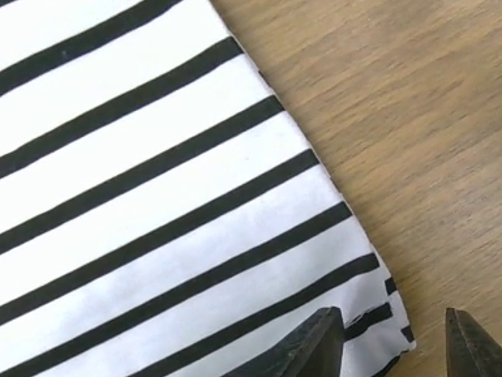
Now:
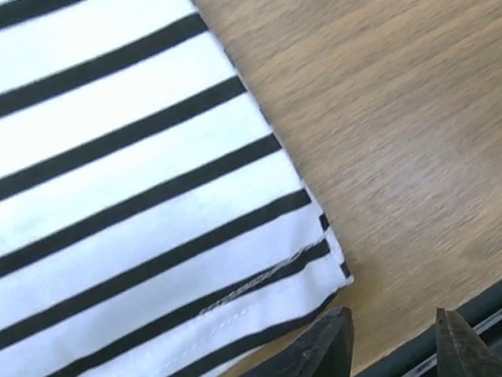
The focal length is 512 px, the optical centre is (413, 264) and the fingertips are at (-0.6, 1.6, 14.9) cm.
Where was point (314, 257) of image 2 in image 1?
[377, 320]
